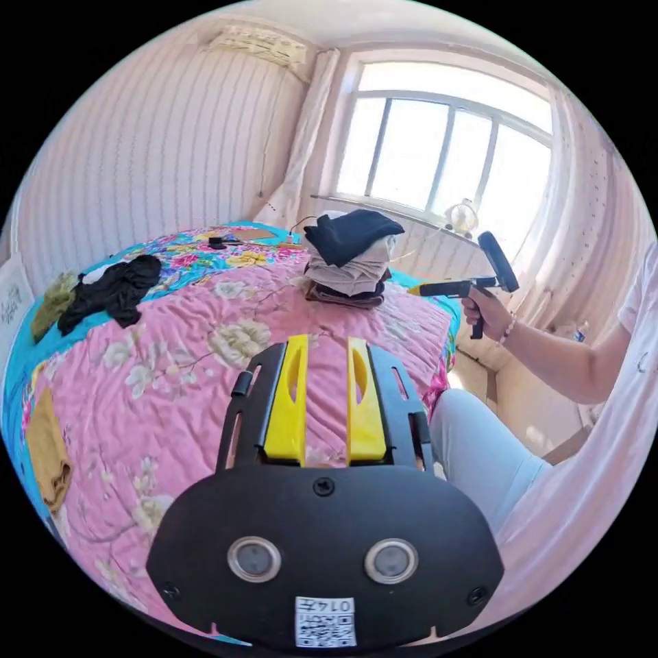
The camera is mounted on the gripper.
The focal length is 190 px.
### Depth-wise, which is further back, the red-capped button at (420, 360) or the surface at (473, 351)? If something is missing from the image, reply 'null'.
null

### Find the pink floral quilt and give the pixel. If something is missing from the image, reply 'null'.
(171, 383)

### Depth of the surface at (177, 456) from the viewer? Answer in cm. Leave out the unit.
26.1

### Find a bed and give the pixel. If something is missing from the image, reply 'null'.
(205, 383)

